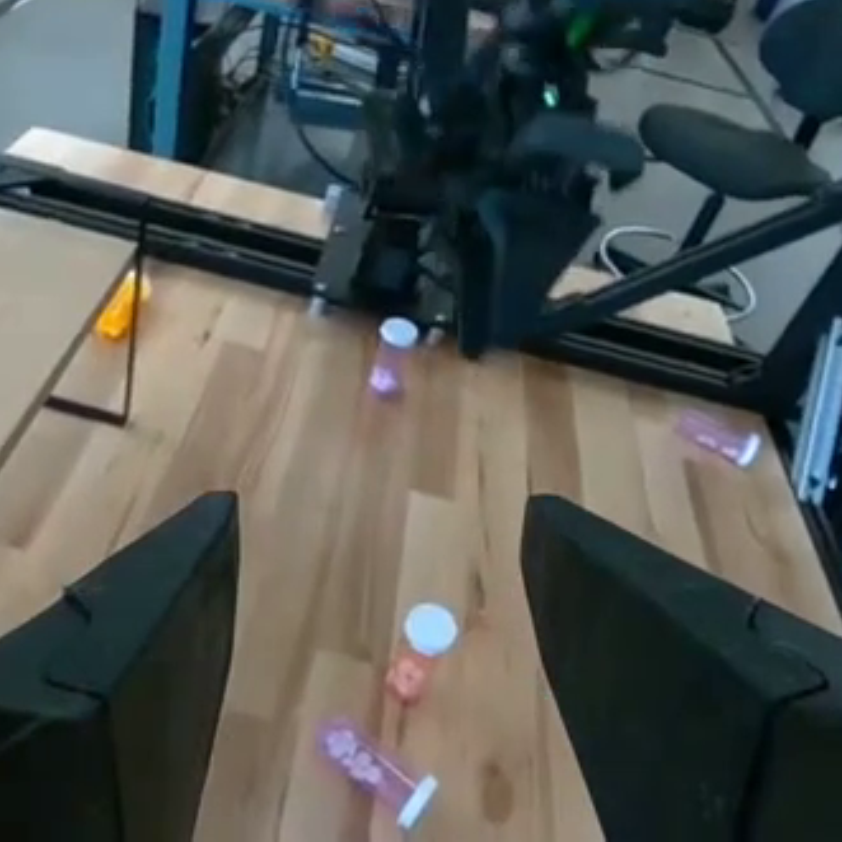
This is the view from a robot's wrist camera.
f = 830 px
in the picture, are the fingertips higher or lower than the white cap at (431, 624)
In the picture, the fingertips appear higher than the white cap at (431, 624).

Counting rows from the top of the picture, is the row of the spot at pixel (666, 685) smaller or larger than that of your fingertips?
The row number is larger for the spot at pixel (666, 685).

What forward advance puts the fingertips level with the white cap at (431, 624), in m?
Looks like 0.271 m.

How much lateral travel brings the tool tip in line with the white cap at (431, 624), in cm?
4.7 cm right.

